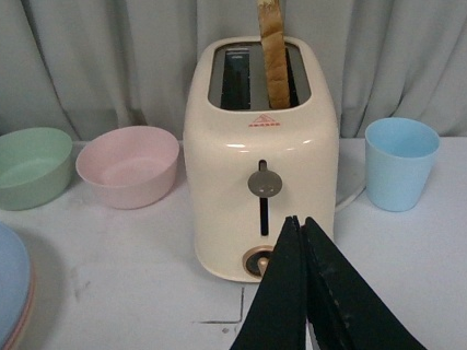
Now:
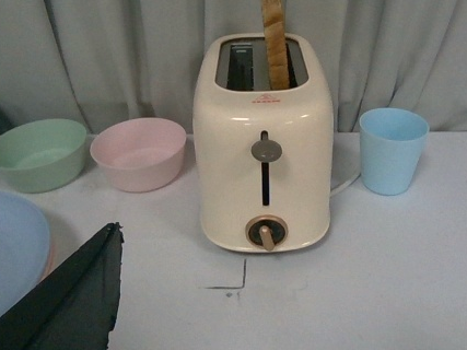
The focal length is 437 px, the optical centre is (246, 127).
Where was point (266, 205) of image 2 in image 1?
[265, 235]
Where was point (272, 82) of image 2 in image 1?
[271, 98]
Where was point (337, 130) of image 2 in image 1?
[341, 141]
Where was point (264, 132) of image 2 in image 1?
[262, 162]
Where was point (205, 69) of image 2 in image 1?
[197, 82]
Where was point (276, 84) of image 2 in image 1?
[275, 101]
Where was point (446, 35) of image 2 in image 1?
[459, 38]
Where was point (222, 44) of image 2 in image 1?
[216, 50]
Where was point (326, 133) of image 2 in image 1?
[330, 159]
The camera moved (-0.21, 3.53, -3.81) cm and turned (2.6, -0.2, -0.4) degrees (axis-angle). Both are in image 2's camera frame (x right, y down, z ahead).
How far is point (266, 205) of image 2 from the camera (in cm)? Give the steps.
In image 1: (265, 235)
Lens distortion: small
With the camera's turn undone = (265, 235) rotated by (-2.6, 0.2, 0.4) degrees = (266, 256)
Shift in y = 256 − 205 = 51 px
Pixels from centre = 256 − 127 = 129 px
Depth = (focal length × move down − pixels from centre × move ahead) ÷ shift = (437 × 3.53 − 129 × (-3.81)) ÷ 51 = (1542.61 − (-491.49)) ÷ 51 = 2034.1 ÷ 51 = 39.9 cm
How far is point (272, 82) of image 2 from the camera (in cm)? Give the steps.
In image 1: (271, 98)
Lens distortion: small
With the camera's turn undone = (271, 98) rotated by (-2.6, 0.2, 0.4) degrees = (273, 118)
Shift in y = 118 − 82 = 36 px
Pixels from centre = 118 − 127 = -9 px
Depth = (focal length × move down − pixels from centre × move ahead) ÷ shift = (437 × 3.53 − (-9) × (-3.81)) ÷ 36 = (1542.61 − 34.29) ÷ 36 = 1508.32 ÷ 36 = 41.9 cm
